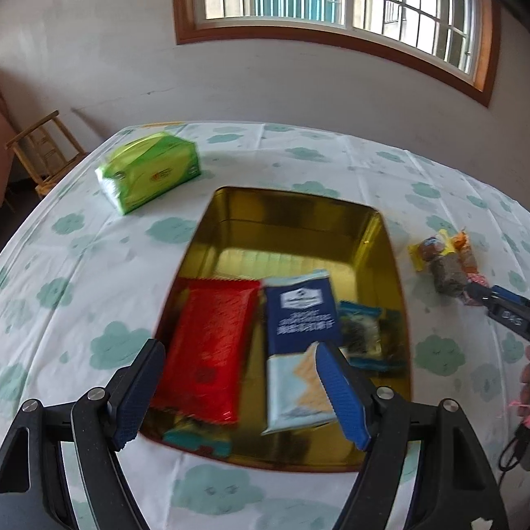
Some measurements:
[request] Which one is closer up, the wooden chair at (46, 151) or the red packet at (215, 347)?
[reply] The red packet
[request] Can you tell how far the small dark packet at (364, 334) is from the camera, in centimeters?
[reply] 17.9 centimeters
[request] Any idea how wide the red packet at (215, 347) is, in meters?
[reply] 0.054 meters
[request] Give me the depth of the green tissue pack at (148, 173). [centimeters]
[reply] 29.2 centimeters
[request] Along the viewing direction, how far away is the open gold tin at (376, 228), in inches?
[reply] 9.1 inches
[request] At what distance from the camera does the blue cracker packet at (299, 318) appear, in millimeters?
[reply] 172 millimeters
